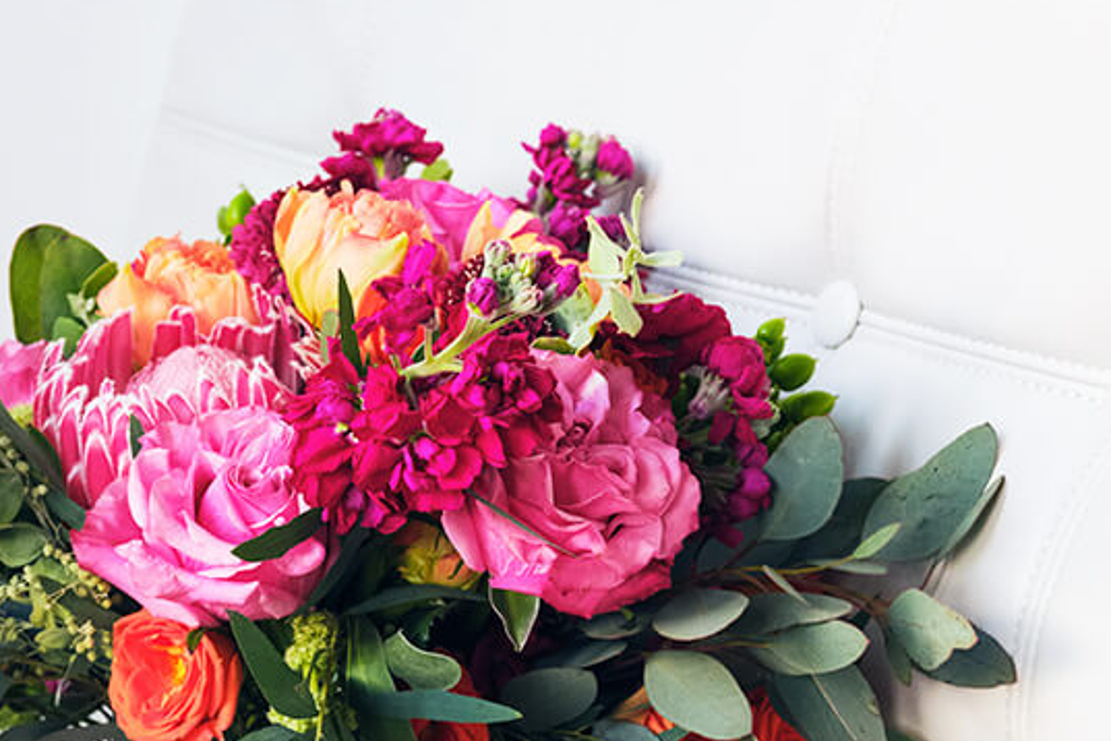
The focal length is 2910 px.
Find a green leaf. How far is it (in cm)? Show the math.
Position in the image: (435, 706)
Opposite edges: (352, 698), (520, 715)
Apparent size = sqrt((520 - 352)**2 + (715 - 698)**2) = 169 px
Real size ~ 5.8 cm
Depth = focal length * real size / apparent size = 2910 * 5.8 / 169 = 99.9 cm
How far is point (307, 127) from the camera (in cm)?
138.2
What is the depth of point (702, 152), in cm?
116.9
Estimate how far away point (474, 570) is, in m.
0.990
